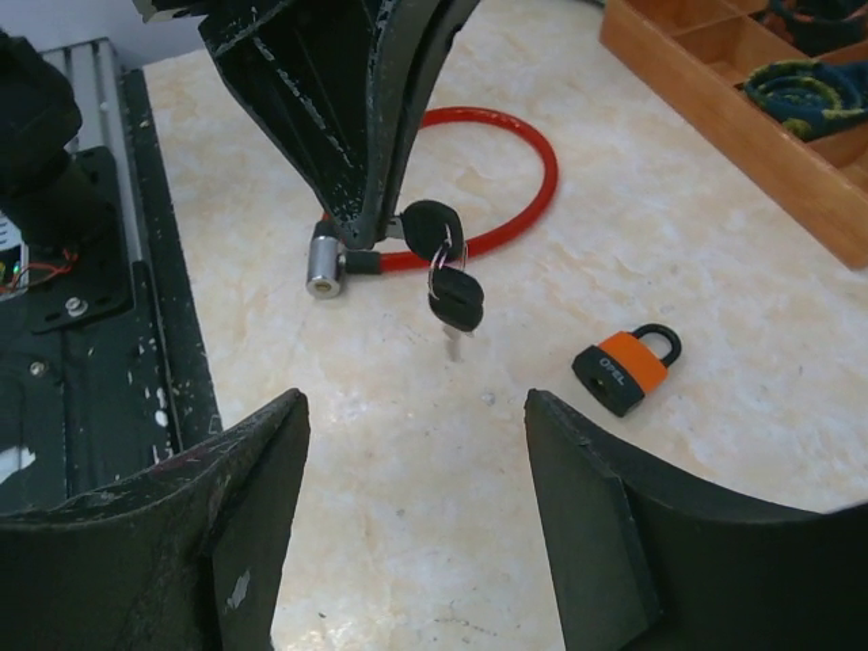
If the picture were reflected across its vertical centre line, is the padlock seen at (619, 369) then to the left or right of the key seen at (429, 223)?
Left.
Someone faces the lens and wants the padlock. Starting from the key seen at (429, 223), which way should they reach, their right or left?
Left.
With y measured downward from the top of the image, whose center has the lower y number, the key seen at (429, 223) or the padlock?
The key.
Would the key seen at (429, 223) need a longer hook than the padlock to pull it in to the camera?
No.
If the photo is revealed on screen with a downward wipe, which of the key seen at (429, 223) or the padlock shows up first?
The key.
